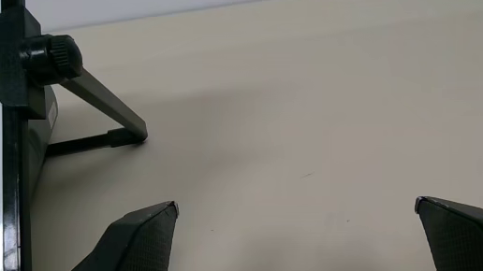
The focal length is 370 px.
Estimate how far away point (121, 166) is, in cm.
21.0
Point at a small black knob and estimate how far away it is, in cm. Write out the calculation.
Position in the image: (51, 59)
Edges: (46, 34), (55, 82)
Span in the image = √((55 - 46)² + (82 - 34)²) = 49 px
Physical span ≈ 1.4 cm
Depth = focal length × physical span / span in the image = 370 × 1.4 / 49 = 10.6 cm
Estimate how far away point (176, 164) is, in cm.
20.7
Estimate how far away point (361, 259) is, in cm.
14.2
